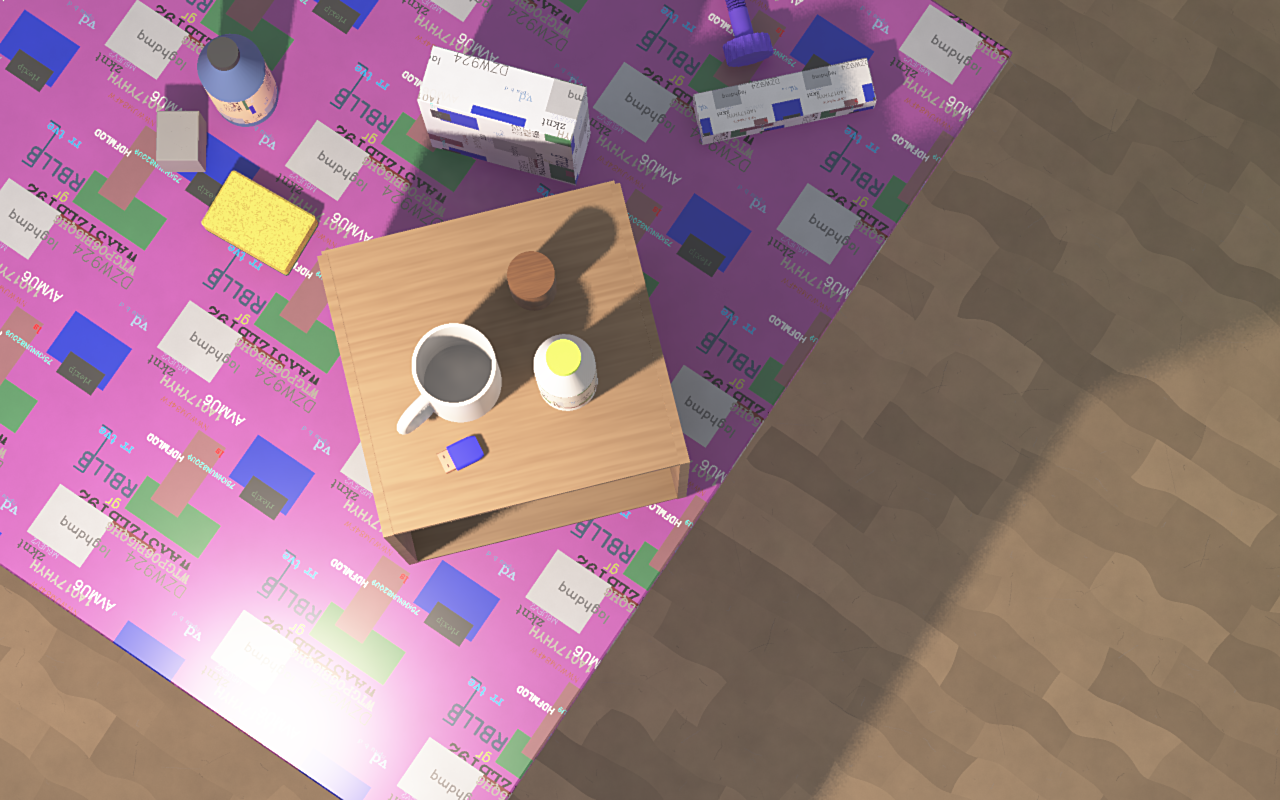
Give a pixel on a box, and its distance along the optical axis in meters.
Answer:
(784, 101), 3.058 meters

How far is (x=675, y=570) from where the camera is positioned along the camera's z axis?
3770mm

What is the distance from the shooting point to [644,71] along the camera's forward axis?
3102 millimetres

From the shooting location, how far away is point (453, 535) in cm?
302.9

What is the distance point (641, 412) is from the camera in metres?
2.756

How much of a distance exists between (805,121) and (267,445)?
626 mm

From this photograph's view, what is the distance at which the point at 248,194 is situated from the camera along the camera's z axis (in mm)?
3050

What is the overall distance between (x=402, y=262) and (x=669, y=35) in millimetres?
478

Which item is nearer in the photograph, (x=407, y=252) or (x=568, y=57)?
(x=407, y=252)

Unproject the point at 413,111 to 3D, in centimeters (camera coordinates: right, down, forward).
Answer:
(-22.8, -29.0, 309.7)

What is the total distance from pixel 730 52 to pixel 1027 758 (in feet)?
3.604

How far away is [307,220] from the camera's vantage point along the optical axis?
3047 millimetres

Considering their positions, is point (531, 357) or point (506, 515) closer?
point (531, 357)

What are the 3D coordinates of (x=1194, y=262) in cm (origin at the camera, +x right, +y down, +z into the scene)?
(68.7, -17.0, 382.0)

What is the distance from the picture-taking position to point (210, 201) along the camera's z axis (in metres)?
3.085

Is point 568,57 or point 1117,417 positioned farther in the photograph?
point 1117,417

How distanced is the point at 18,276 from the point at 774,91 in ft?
2.545

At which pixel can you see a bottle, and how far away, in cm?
[565,372], 261.3 cm

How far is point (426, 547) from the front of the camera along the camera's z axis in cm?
302.8
